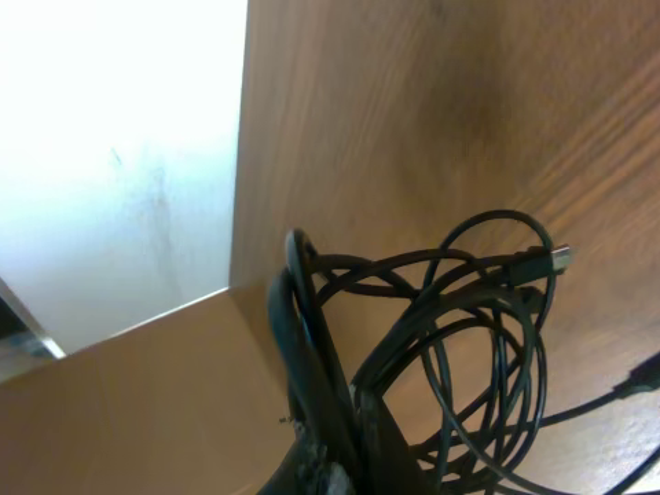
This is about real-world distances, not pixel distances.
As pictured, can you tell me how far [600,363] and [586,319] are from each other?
31mm

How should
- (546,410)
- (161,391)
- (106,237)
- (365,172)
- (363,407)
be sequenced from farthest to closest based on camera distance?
(161,391) > (106,237) > (365,172) > (546,410) > (363,407)

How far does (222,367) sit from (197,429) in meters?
0.133

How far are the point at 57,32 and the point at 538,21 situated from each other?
0.435 m

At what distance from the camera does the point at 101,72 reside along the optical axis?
0.496 meters

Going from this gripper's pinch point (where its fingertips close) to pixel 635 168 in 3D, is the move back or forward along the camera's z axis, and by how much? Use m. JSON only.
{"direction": "forward", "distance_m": 0.121}

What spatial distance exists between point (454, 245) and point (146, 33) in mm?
394

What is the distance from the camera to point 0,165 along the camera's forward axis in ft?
1.748

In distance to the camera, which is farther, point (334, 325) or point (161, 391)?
point (161, 391)

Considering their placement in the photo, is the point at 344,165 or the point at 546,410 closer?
the point at 546,410

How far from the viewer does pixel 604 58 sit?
212 mm

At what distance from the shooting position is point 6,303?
0.776 m

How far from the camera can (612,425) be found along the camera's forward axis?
282mm

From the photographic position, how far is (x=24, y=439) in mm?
848

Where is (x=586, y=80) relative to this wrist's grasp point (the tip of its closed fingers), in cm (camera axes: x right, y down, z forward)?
(12.8, -12.1, 12.8)

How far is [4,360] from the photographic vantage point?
0.914m

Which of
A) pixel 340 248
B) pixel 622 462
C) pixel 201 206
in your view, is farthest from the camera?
pixel 201 206

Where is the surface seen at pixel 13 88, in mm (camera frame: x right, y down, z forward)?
(-318, -160, 465)

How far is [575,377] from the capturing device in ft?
0.963

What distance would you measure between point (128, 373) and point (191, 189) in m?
0.459

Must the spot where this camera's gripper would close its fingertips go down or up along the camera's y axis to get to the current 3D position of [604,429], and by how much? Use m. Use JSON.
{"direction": "down", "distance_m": 0.089}

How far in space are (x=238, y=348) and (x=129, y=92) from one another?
0.639 meters

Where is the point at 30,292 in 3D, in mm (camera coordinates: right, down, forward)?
(-482, 72, 746)

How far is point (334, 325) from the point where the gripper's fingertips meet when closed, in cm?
53.1

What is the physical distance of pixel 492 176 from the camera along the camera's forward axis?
0.973ft

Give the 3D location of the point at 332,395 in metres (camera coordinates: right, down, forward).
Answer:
(0.001, 0.026, 0.080)

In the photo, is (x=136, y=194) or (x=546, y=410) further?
(x=136, y=194)
